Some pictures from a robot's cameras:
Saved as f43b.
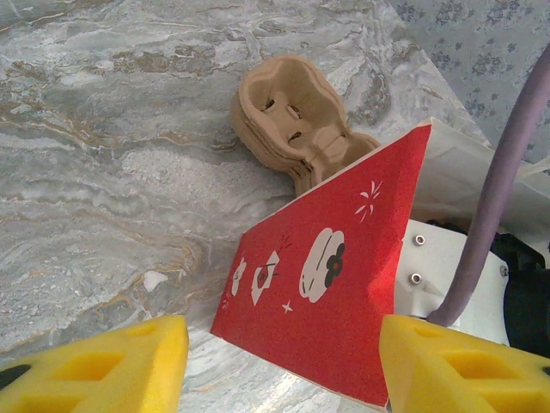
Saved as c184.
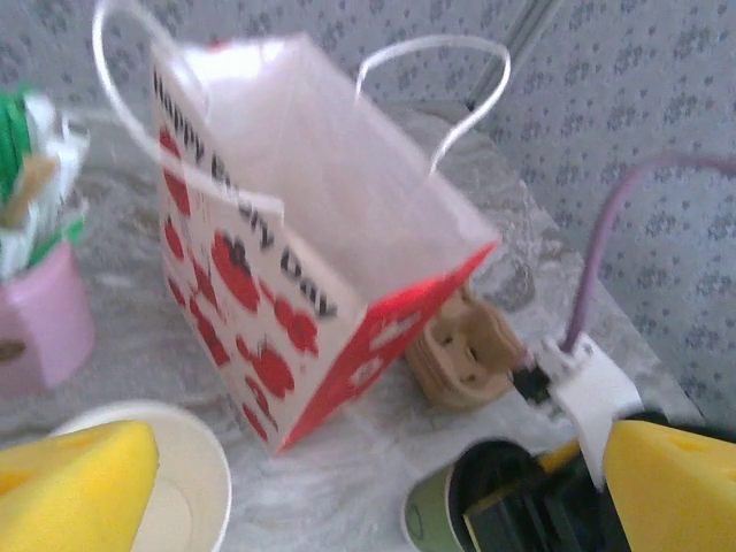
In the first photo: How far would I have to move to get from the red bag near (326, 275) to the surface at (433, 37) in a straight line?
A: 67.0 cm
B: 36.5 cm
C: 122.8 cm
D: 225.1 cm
A
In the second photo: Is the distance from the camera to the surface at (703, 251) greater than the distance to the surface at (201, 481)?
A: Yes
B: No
A
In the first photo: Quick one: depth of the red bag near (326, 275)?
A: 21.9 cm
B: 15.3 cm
B
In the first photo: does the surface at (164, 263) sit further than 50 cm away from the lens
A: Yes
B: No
B
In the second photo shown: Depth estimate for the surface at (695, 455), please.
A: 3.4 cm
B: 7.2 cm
B
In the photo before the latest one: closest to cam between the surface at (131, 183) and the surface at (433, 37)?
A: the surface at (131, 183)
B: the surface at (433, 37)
A
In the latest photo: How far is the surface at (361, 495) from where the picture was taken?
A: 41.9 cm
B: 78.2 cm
A
